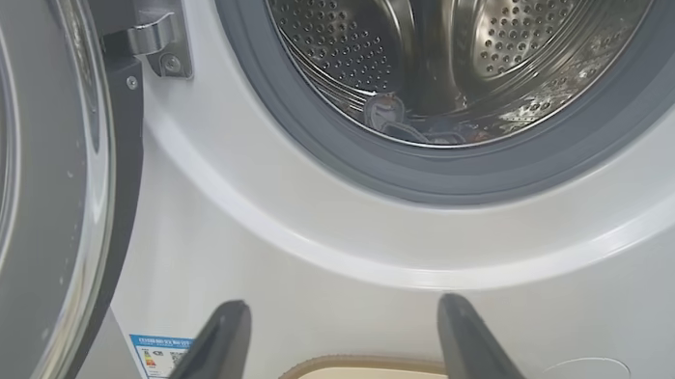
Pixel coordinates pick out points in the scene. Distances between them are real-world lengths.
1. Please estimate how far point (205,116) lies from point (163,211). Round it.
3 inches
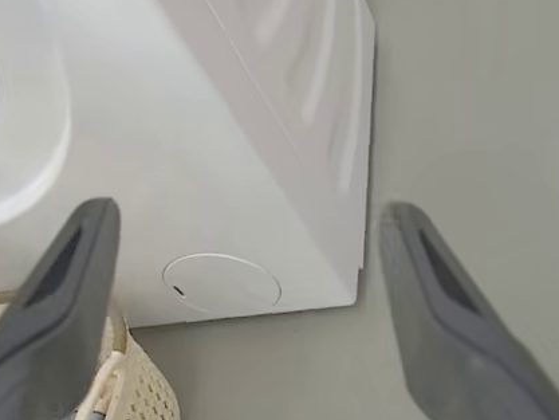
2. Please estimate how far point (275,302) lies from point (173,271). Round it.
4 inches
